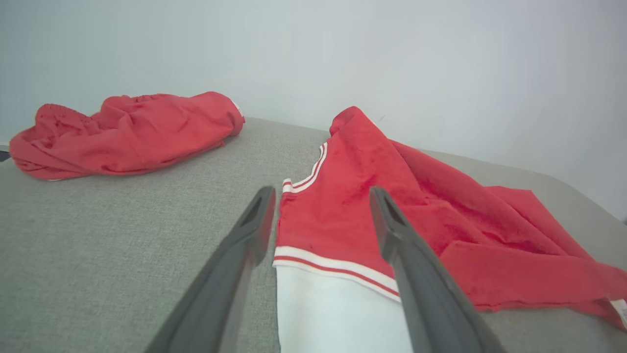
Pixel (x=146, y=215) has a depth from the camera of 218 millimetres.
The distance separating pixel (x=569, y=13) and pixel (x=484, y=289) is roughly 760 millimetres.
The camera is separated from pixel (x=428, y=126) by 672 millimetres.
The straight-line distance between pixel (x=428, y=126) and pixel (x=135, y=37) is 763 millimetres.
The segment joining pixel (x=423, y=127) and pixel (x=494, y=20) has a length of 285 millimetres.
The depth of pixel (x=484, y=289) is 216 millimetres.
